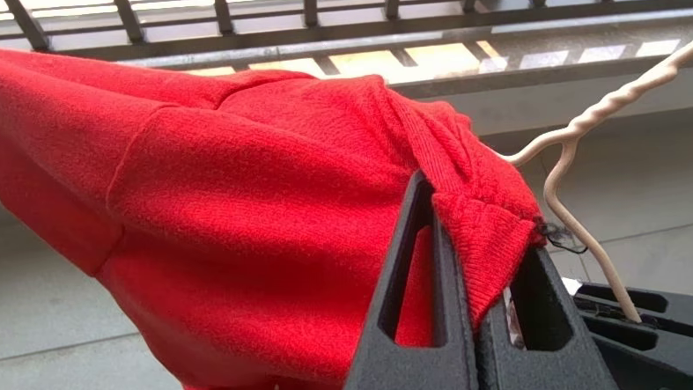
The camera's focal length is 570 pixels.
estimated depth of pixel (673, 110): 1.163 metres
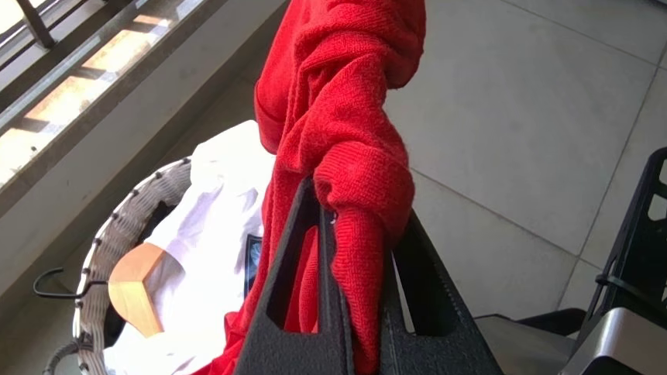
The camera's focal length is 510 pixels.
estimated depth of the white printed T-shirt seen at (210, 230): 0.634 metres
